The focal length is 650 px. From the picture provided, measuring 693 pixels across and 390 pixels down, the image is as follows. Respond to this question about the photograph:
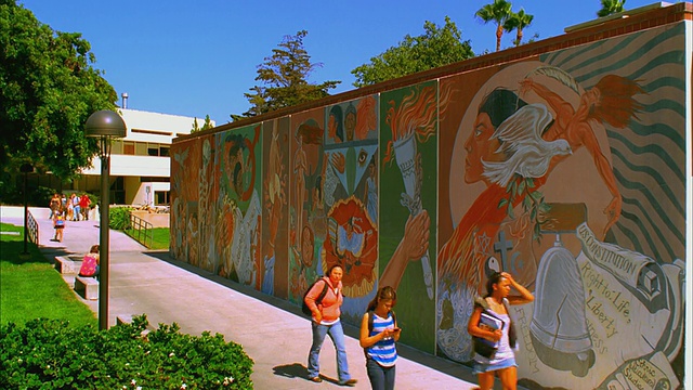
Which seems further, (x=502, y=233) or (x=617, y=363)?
(x=502, y=233)

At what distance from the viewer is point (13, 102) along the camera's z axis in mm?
18125

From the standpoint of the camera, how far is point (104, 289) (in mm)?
9148

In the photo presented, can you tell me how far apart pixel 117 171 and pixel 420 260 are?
49583mm

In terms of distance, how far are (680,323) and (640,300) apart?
1.59ft

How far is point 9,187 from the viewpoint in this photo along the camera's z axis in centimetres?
2116

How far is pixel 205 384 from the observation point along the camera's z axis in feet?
21.6

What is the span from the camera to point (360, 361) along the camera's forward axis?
986cm

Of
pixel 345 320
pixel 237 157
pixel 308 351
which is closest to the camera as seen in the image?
pixel 308 351

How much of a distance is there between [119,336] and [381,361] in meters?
3.13

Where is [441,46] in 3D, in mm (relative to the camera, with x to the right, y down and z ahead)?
(7049, -11078, 48000)

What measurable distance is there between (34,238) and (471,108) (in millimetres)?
22682

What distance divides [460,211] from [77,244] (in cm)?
2268

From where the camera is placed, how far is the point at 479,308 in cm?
645

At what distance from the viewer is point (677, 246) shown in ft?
22.1

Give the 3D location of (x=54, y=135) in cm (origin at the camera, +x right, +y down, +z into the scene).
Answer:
(-816, -165, 1803)

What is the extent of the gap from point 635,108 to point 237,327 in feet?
26.7

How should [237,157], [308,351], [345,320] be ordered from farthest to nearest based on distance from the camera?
[237,157], [345,320], [308,351]

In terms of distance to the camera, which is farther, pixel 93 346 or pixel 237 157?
pixel 237 157

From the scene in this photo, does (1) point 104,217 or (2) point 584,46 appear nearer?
(2) point 584,46

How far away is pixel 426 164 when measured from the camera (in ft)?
34.1

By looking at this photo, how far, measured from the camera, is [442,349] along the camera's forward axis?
32.5 ft

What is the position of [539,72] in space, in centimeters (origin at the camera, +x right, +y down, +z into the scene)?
(251, -160, 839)
